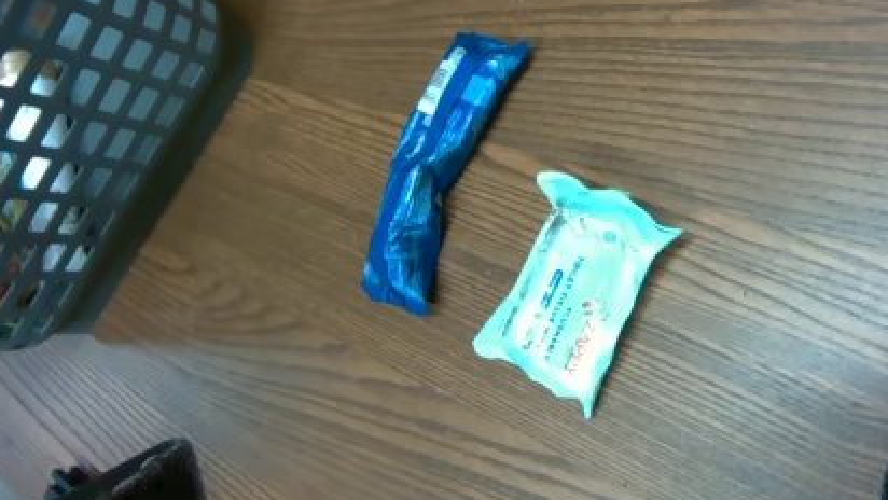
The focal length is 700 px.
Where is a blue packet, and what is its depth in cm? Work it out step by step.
Pixel: (483, 61)
Edge pixels: (384, 301), (486, 38)
Size in the image = sqrt((486 - 384)^2 + (301 - 38)^2) = 282 px
True size ≈ 18.4 cm
Distance = focal length * true size / size in the image = 700 * 18.4 / 282 = 45.7 cm
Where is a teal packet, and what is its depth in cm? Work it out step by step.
Pixel: (555, 326)
Edge pixels: (527, 373), (616, 191)
Size in the image = sqrt((616 - 527)^2 + (373 - 191)^2) = 203 px
True size ≈ 11.6 cm
Distance = focal length * true size / size in the image = 700 * 11.6 / 203 = 40.0 cm
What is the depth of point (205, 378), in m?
0.549
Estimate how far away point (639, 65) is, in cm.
42.3
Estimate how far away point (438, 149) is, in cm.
44.4
